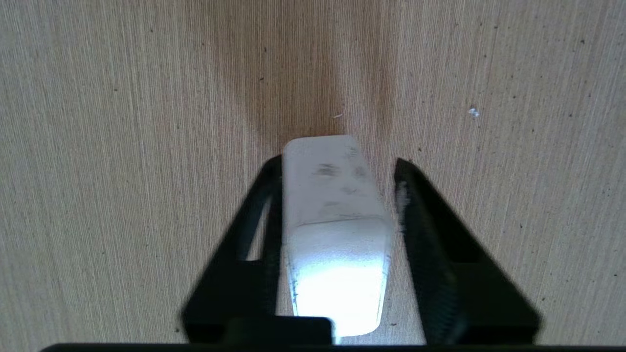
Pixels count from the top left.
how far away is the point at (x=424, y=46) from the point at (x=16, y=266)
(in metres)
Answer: Roughly 0.194 m.
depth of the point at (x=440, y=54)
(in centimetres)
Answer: That's 12.1 cm.
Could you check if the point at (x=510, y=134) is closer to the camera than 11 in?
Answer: Yep
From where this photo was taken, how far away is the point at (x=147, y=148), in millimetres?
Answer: It's about 125 mm away.
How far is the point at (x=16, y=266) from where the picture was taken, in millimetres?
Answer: Maybe 137 mm.
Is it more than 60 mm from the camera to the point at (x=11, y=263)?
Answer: Yep
